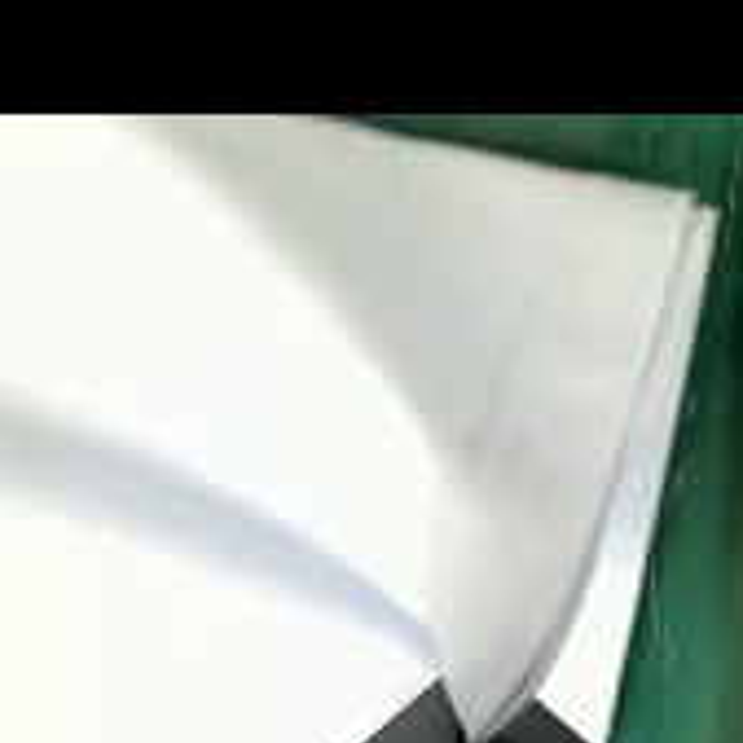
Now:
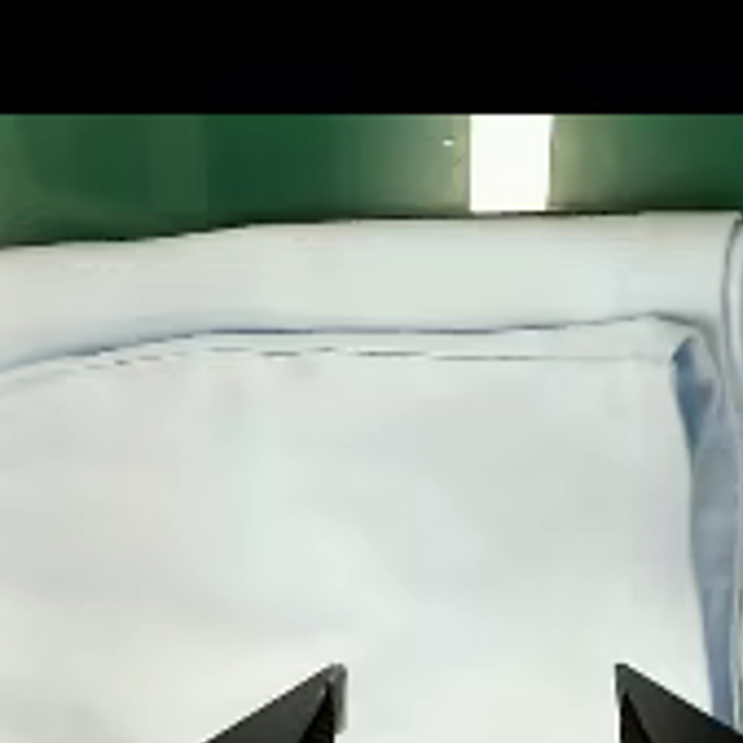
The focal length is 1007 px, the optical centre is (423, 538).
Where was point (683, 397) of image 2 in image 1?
moved
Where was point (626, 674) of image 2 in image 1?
on the gripper
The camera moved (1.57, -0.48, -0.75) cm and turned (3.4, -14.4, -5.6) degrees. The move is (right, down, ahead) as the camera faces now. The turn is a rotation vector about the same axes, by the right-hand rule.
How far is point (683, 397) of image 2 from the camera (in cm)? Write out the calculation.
Same point in image 1: it moved, so can't triangulate
Depth by eye ≈ 21.6 cm
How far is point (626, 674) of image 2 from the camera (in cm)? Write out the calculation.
Same point in image 1: it moves with the camera, so can't triangulate
Depth by eye ≈ 16.1 cm
